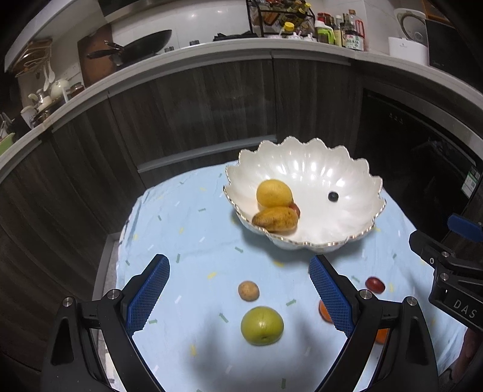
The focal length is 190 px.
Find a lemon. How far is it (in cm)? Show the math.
Pixel: (272, 192)
Edges: (256, 194), (291, 192)
Size in pixels = sqrt((291 - 256)**2 + (194 - 192)**2) = 35 px
Actual size ~ 5.8 cm
Distance from the camera = focal length * actual size / size in pixels = 190 * 5.8 / 35 = 31.5 cm
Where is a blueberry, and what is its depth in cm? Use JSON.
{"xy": [332, 195], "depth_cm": 32.0}
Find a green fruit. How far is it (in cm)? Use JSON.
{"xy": [262, 326], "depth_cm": 16.1}
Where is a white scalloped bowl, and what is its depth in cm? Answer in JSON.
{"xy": [314, 170], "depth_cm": 38.3}
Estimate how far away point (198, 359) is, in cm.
16.5
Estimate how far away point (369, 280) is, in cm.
19.8
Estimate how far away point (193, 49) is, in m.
0.404
